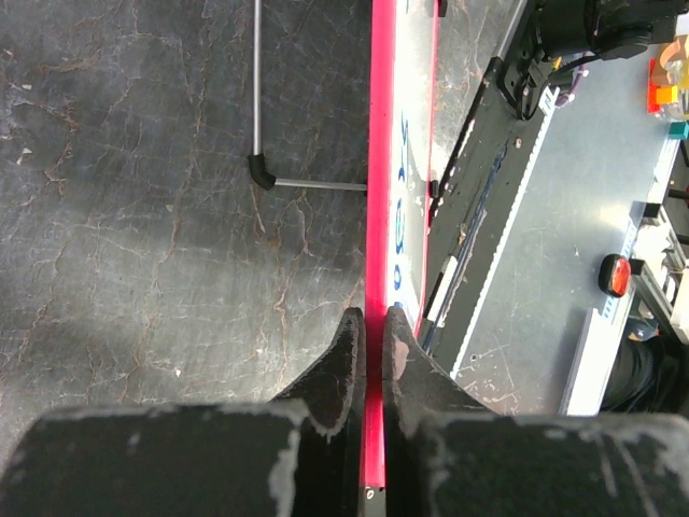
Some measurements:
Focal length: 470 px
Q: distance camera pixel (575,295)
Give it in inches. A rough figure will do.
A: ~26 in
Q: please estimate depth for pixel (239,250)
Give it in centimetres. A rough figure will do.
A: ~32 cm
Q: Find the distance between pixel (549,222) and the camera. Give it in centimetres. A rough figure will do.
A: ~59 cm
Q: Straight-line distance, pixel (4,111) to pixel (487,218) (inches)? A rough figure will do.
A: ~16 in
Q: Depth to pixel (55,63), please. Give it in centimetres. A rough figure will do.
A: ~25 cm
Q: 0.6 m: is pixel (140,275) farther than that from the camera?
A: No
